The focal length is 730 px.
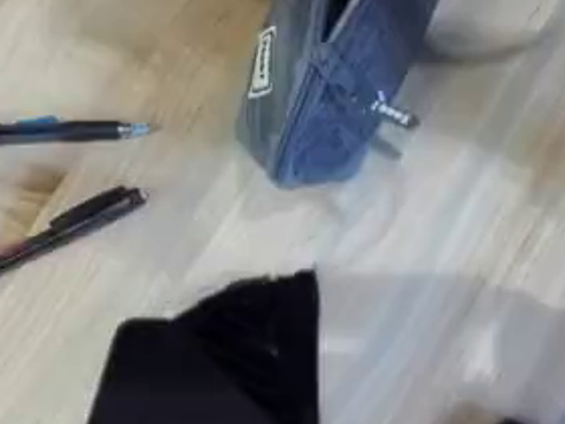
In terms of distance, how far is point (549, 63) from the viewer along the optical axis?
0.443 m

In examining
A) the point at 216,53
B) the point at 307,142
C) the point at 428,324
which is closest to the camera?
the point at 307,142

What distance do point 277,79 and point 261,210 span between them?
3.43 inches

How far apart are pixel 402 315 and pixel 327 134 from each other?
11.8 cm

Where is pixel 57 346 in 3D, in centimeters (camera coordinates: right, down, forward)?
(-12.7, 7.6, 42.1)

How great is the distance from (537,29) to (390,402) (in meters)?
0.242

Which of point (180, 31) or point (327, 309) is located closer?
point (327, 309)

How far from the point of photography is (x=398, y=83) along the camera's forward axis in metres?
0.411

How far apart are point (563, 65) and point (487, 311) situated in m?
0.158

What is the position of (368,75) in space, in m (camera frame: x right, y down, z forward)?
(0.044, -0.068, 0.370)

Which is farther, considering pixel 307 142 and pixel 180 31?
pixel 180 31

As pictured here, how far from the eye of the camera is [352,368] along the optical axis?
1.365 ft

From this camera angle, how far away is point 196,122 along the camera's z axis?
0.441 m

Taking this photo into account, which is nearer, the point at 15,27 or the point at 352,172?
the point at 352,172

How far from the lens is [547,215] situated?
1.404 feet

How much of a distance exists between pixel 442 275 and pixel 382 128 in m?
0.095

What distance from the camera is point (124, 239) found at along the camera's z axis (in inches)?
16.94

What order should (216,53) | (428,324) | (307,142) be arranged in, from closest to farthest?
1. (307,142)
2. (428,324)
3. (216,53)

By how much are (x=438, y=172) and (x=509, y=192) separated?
44 mm

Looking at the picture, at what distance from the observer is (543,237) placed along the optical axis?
0.426 meters

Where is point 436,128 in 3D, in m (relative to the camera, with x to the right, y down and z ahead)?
(0.093, -0.050, 0.438)

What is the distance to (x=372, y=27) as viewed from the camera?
361mm

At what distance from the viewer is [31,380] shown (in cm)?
41.8
